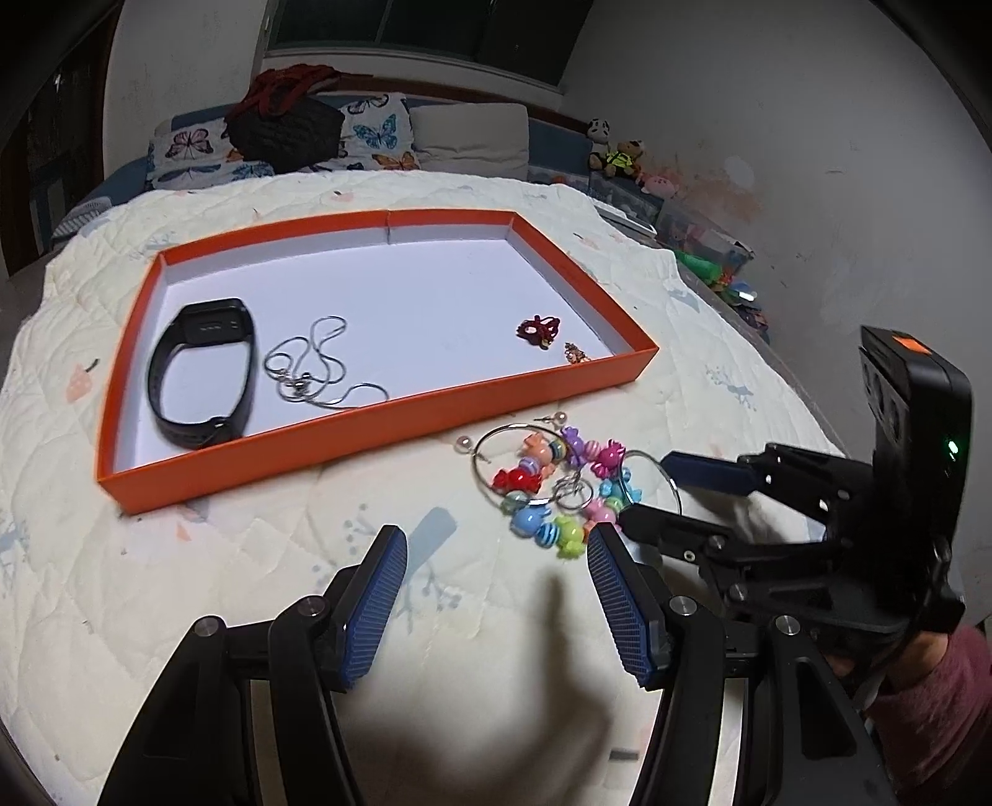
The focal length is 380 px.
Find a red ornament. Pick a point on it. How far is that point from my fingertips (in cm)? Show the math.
Where the fingertips would meet: pixel (495, 532), depth ≈ 13.1 cm
Red ornament: pixel (508, 480), depth ≈ 18.8 cm
Forward = object depth - fingertip depth = 18.8 - 13.1 = 5.7 cm
Right of the fingertips ≈ 0.6 cm
Down from the fingertips ≈ -1.1 cm
Straight-line distance = sqrt(forward^2 + right^2 + down^2) = sqrt(5.7^2 + 0.6^2 + (-1.1)^2) = 5.8 cm
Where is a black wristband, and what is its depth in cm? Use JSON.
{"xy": [211, 323], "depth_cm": 18.0}
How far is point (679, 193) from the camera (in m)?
1.769
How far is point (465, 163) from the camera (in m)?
1.565
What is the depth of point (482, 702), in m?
0.124
